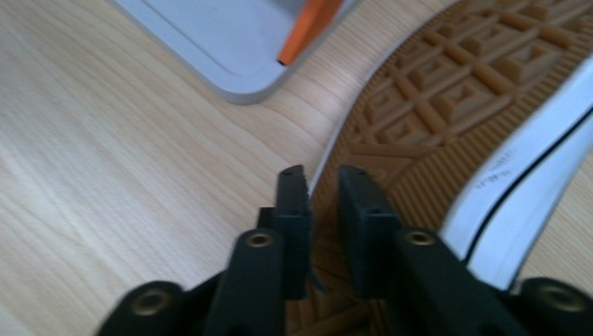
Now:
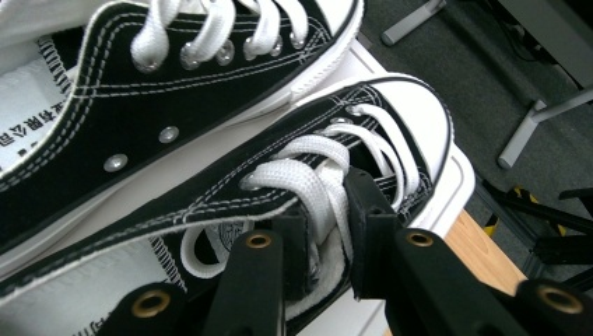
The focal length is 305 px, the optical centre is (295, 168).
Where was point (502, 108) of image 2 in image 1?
out of view
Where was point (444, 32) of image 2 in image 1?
out of view
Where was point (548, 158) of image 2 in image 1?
out of view
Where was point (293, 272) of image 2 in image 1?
on the gripper
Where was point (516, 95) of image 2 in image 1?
out of view
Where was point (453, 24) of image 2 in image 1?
out of view
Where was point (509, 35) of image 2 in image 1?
out of view
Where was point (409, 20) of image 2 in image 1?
out of view
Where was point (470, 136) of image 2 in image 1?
out of view
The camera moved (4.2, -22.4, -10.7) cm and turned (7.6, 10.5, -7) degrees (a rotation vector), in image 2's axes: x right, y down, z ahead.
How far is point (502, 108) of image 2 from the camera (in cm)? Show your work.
Match in image 1: out of view, so can't triangulate
Estimated depth ≈ 147.4 cm
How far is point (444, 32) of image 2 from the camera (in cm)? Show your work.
Match in image 1: out of view, so can't triangulate
Estimated depth ≈ 150.3 cm
